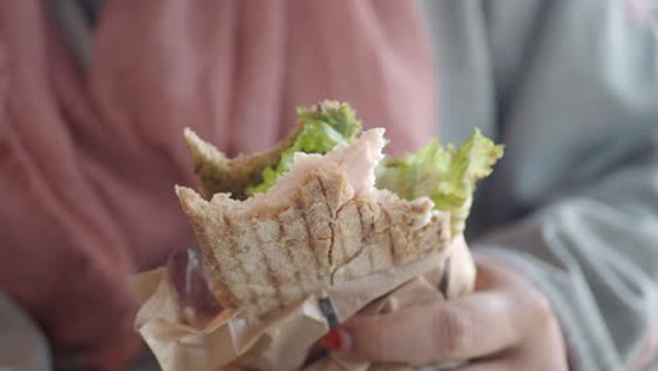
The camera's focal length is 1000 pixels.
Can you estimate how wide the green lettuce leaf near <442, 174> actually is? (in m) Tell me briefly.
The true width of the green lettuce leaf near <442, 174> is 0.052 meters.

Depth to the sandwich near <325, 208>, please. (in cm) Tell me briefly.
In this image, the depth of the sandwich near <325, 208> is roughly 36.0 centimeters.

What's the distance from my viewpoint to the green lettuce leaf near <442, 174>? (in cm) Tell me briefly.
From the lens, the green lettuce leaf near <442, 174> is about 40.3 centimeters away.

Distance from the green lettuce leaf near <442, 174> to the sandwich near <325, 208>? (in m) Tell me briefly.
distance from the sandwich near <325, 208> to the green lettuce leaf near <442, 174> is roughly 0.065 meters

